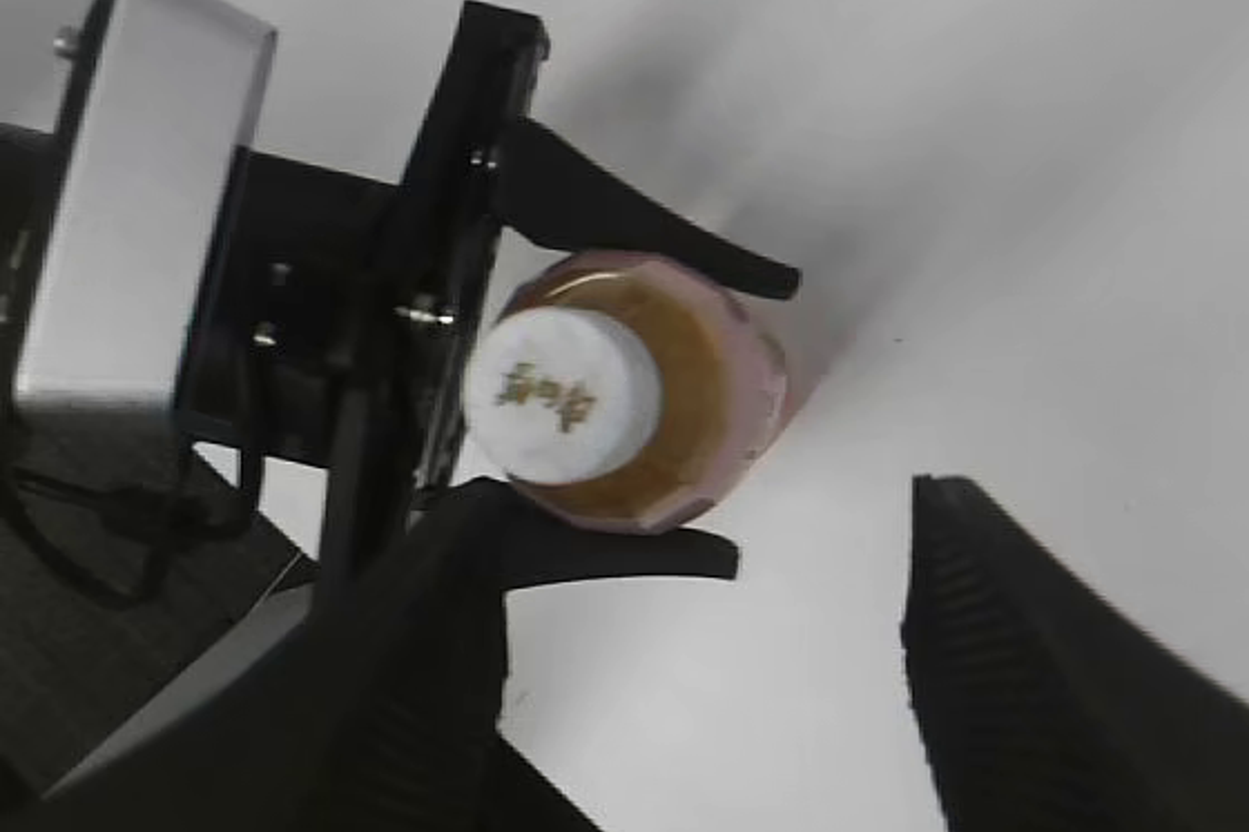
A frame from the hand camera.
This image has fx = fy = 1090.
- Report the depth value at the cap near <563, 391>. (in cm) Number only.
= 17.3
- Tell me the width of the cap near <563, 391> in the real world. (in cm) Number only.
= 3.2
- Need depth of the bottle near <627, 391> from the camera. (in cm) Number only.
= 17.5
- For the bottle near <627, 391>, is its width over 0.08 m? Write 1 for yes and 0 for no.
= 0
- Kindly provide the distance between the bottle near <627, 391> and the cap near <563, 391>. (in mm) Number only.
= 10
